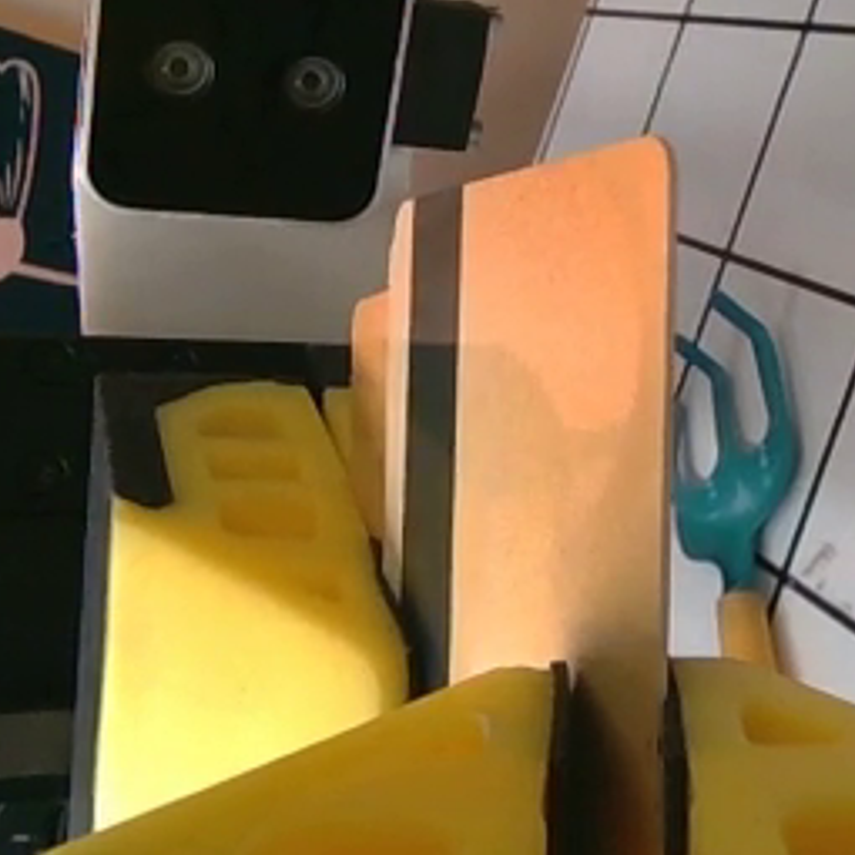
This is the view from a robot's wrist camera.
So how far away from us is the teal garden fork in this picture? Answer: 49.0 cm
